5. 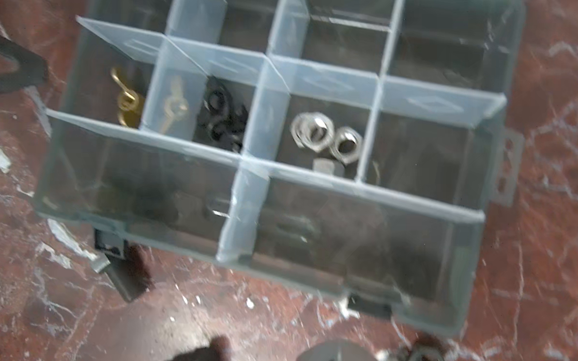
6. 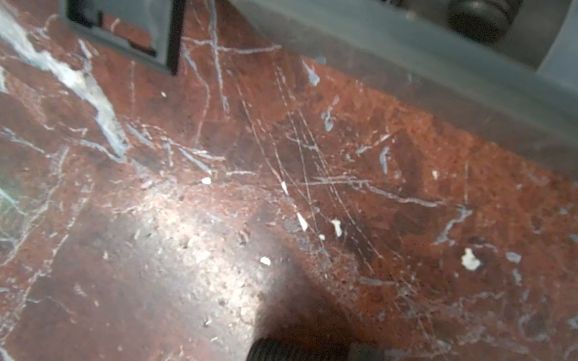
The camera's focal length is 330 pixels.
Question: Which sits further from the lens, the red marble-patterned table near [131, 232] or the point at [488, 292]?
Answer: The red marble-patterned table near [131, 232] is the more distant one.

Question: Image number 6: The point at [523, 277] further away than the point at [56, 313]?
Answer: no

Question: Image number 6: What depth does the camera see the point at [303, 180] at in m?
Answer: That's 0.104 m.

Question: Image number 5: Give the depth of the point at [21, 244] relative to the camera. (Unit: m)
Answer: Looks like 0.315 m.

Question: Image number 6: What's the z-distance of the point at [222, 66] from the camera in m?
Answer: It's about 0.107 m away.

